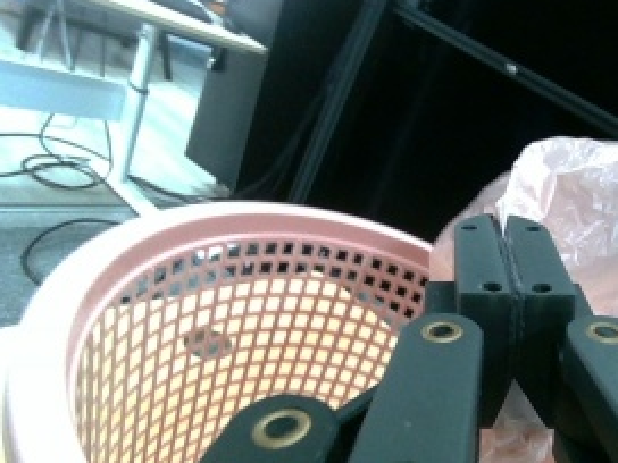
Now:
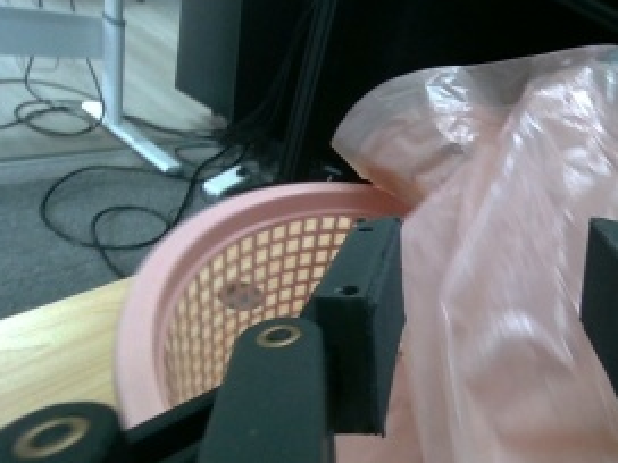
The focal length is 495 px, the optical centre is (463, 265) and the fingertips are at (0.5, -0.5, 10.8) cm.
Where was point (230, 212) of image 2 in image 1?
[201, 217]
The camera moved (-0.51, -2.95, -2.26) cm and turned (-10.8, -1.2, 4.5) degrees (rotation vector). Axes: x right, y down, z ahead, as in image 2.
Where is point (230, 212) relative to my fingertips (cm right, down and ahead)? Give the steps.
Same point in image 1: (201, 217)
Lens distortion: small
With the camera's turn undone = (201, 217) rotated by (10.8, 1.2, -4.5) degrees = (199, 142)
Parallax in y = 142 − 212 = -70 px
Pixels from centre = 142 − 265 = -123 px
Depth = (focal length × move down − pixels from centre × move ahead) ÷ parallax = (495 × (-2.95) − (-123) × (-2.26)) ÷ (-70) = (-1460.25 − 277.98) ÷ (-70) = -1738.23 ÷ (-70) = 24.8 cm
Right of the camera = (x − centre x) × depth ÷ focal length = (230 − 463) × 24.8 ÷ 495 = -11.7 cm
Down from the camera = (y − centre y) × depth ÷ focal length = (212 − 265) × 24.8 ÷ 495 = -2.7 cm
Offset = (right, down, depth) − fingertips = (-11.7, -2.7, 24.8) − (0.5, -0.5, 10.8) = (-12.2, -2.2, 14.0) cm
Between the fingers? no
